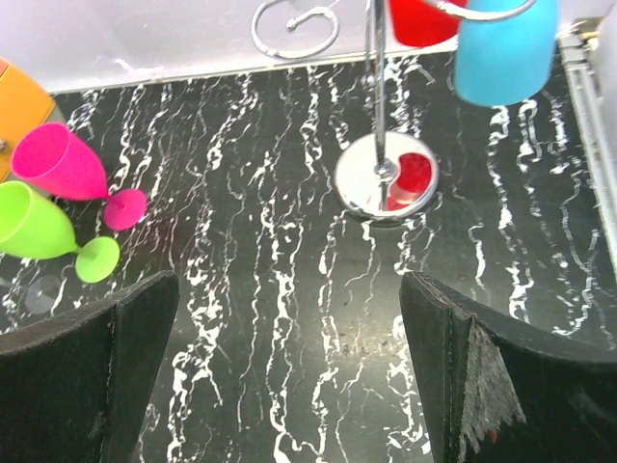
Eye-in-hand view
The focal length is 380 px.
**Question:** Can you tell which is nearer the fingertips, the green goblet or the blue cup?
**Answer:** the blue cup

